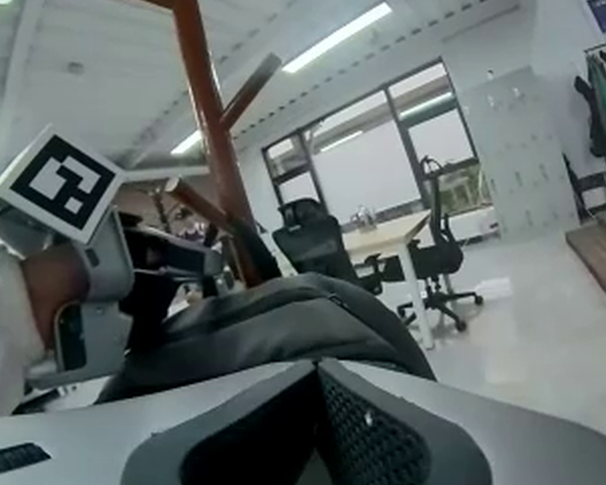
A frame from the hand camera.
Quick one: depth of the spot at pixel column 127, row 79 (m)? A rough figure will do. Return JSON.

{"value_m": 2.6}

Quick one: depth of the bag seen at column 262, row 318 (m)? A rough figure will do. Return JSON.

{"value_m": 0.2}

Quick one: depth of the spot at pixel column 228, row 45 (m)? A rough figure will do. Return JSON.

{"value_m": 2.6}

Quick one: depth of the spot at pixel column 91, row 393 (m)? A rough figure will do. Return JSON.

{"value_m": 2.7}

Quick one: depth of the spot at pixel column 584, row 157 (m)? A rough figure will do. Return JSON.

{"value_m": 2.5}

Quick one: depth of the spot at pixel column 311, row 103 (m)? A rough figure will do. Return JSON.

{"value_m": 4.4}

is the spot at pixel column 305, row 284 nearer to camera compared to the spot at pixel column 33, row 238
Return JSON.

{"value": false}

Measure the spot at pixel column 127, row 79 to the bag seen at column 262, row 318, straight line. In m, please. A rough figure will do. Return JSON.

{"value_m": 3.4}

